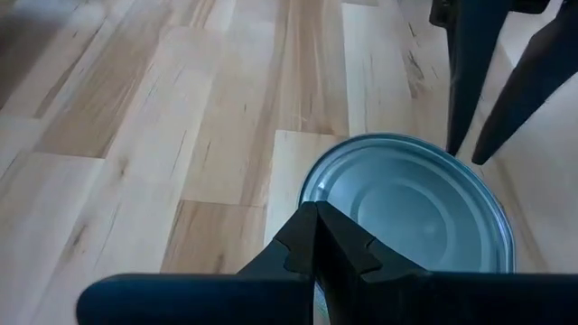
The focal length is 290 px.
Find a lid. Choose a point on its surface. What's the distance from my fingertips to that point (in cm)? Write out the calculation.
Where the fingertips would meet: at (318, 216), depth ≈ 11.0 cm
Lid: at (404, 189), depth ≈ 12.0 cm
Ahead = object depth - fingertip depth = 12.0 - 11.0 = 1.0 cm
Right of the fingertips ≈ 3.6 cm
Down from the fingertips ≈ -0.9 cm
Total distance = sqrt(ahead^2 + right^2 + down^2) = sqrt(1.0^2 + 3.6^2 + (-0.9)^2) = 3.8 cm
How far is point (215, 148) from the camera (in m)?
0.161
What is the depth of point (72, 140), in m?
0.156
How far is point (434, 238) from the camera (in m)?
0.111
